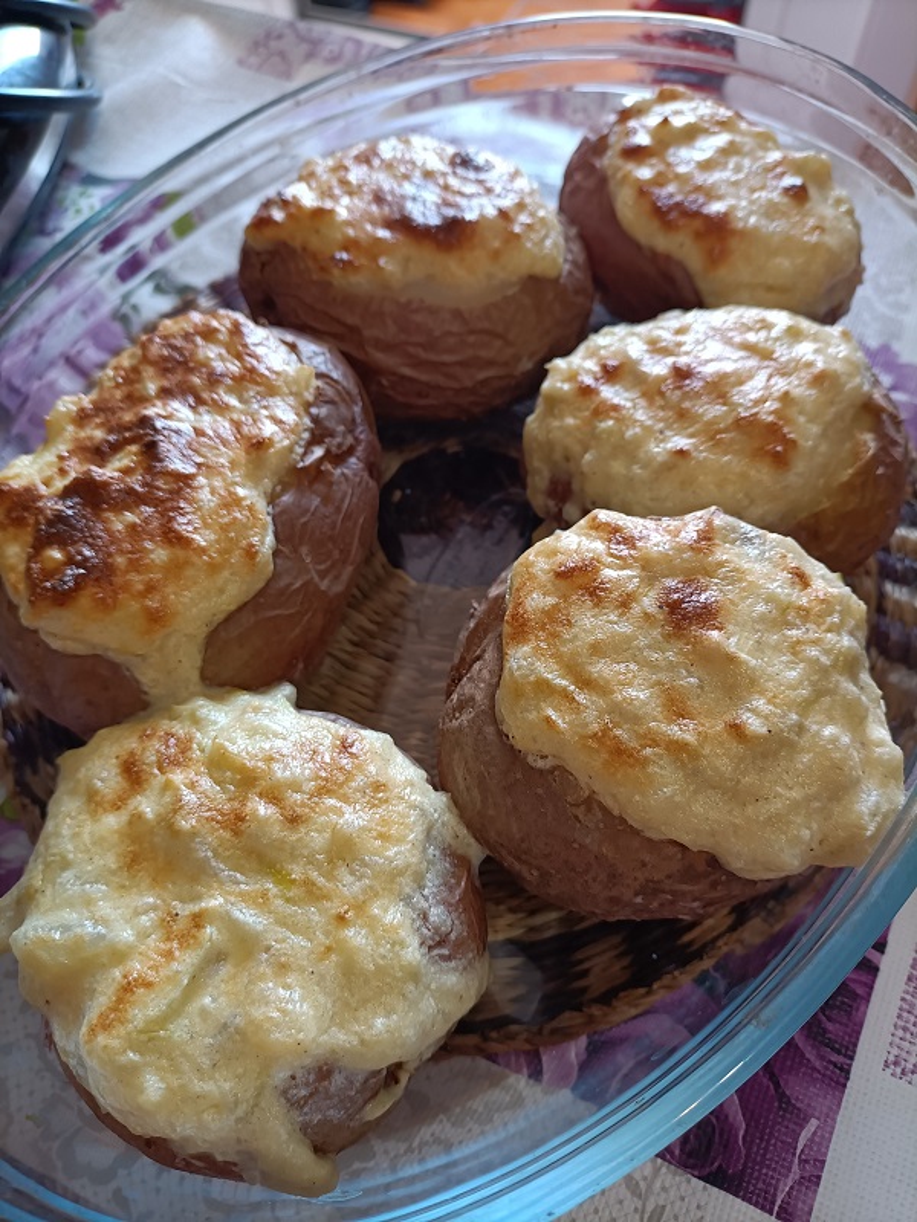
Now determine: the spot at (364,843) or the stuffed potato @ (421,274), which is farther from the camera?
the stuffed potato @ (421,274)
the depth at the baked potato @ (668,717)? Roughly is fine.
299 mm
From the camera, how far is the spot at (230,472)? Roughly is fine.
330 mm
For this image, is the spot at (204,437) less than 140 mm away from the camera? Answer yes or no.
no
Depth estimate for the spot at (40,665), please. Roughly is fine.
328 mm
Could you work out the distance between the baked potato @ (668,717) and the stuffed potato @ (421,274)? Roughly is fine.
127 mm
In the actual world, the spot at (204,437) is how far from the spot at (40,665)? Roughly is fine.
56 mm
